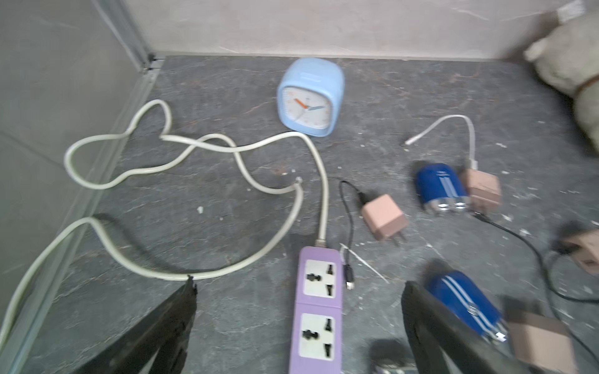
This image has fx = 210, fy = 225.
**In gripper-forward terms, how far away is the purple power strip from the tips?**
Approximately 73 millimetres.

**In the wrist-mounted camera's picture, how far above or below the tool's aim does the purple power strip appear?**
Down: 123 millimetres.

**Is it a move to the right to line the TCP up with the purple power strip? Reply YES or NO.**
YES.

